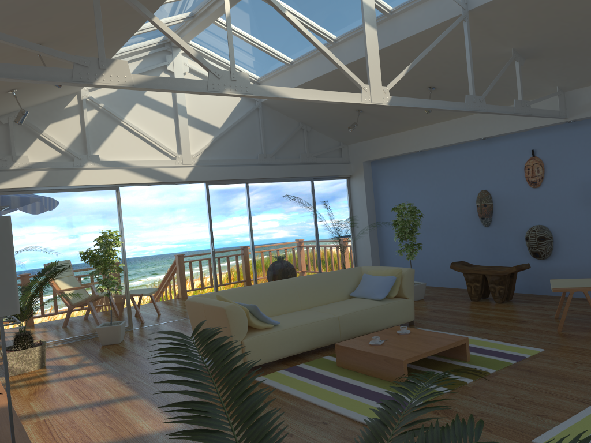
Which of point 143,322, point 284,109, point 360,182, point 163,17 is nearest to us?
point 163,17

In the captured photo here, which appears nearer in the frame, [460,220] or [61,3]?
[61,3]

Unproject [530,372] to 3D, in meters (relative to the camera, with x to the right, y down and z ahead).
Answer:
(1.81, 1.16, 3.93)

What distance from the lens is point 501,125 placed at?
6898 millimetres

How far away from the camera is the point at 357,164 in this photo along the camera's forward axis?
924cm

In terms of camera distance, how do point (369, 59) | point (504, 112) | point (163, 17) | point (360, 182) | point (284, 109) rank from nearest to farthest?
point (369, 59)
point (504, 112)
point (163, 17)
point (284, 109)
point (360, 182)

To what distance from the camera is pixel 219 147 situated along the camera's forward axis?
7.93 m

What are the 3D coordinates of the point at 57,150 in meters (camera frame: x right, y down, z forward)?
(-3.06, -0.92, 6.58)

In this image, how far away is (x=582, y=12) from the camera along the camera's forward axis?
190 inches

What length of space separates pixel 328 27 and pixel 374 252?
420 cm

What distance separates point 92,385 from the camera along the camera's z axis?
4.62 meters

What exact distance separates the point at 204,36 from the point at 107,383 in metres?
4.94

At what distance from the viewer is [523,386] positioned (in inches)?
144

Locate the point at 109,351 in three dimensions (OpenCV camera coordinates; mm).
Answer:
(-2133, 1492, 5866)

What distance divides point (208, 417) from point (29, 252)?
19.6ft

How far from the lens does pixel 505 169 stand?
7.12 m

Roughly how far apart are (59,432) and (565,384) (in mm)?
3579

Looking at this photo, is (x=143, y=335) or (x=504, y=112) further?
(x=143, y=335)

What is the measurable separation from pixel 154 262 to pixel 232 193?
6656 mm

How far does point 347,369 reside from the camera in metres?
4.37

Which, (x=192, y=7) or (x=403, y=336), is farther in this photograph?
(x=192, y=7)

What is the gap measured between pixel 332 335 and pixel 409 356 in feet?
4.00

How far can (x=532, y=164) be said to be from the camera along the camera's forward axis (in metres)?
6.74
